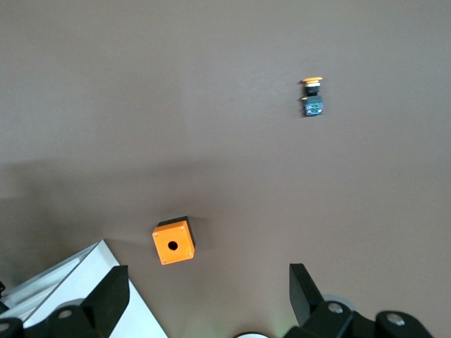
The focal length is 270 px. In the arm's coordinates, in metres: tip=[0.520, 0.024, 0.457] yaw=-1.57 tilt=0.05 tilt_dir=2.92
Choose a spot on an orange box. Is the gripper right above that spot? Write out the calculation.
Orange box: pixel (173, 236)
Spot straight below the gripper: (222, 162)
Error right in the picture ~ -0.108 m
Error up in the picture ~ -0.151 m
Picture right, in the arm's axes = (cos(yaw), sin(yaw)) = (cos(-1.57), sin(-1.57)) = (0.001, -1.000)
Picture up, in the arm's axes = (-sin(yaw), cos(yaw)) = (1.000, 0.001)
Move = error right * picture right + error up * picture up = -0.108 * (0.001, -1.000) + (-0.151) * (1.000, 0.001) = (-0.151, 0.108) m
Goal = tip + move = (0.520, 0.024) + (-0.151, 0.108) = (0.369, 0.132) m
Distance to move = sqrt((-0.151)**2 + 0.108**2) = 0.186 m
Lined up (within 0.02 m)? 0.186 >= 0.02, so no
